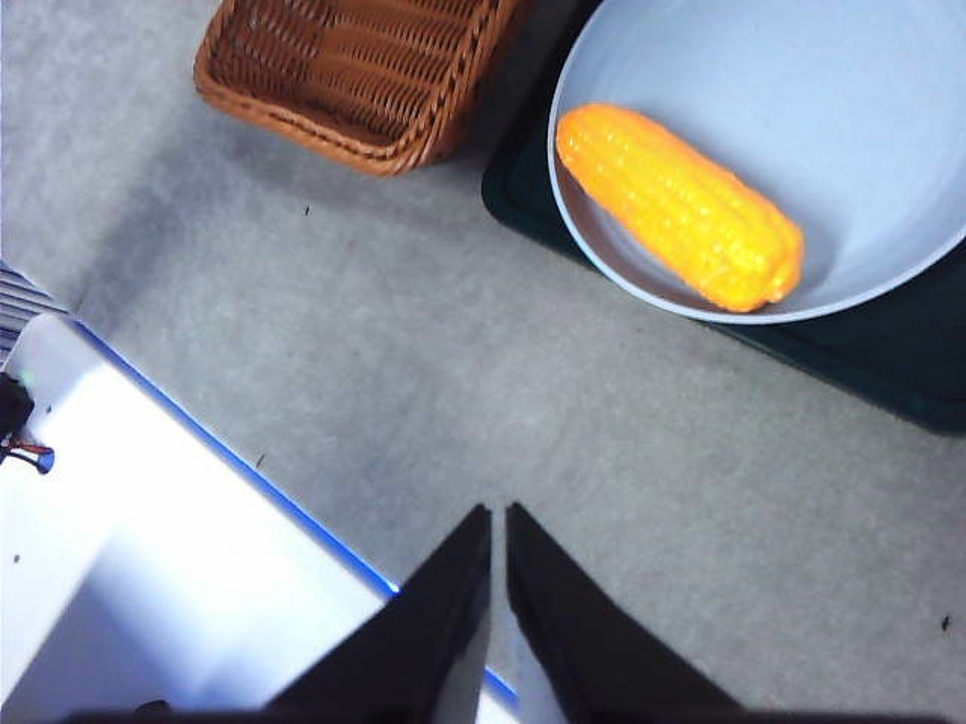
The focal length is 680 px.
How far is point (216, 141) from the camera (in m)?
0.487
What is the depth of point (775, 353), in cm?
29.7
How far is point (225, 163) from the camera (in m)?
0.478
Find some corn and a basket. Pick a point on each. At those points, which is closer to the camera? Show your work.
Corn: pixel (679, 207), depth ≈ 28.9 cm
Basket: pixel (355, 67), depth ≈ 43.5 cm
Depths: 28.9 < 43.5
Answer: corn
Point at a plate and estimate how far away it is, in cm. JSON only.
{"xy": [846, 92], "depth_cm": 30.6}
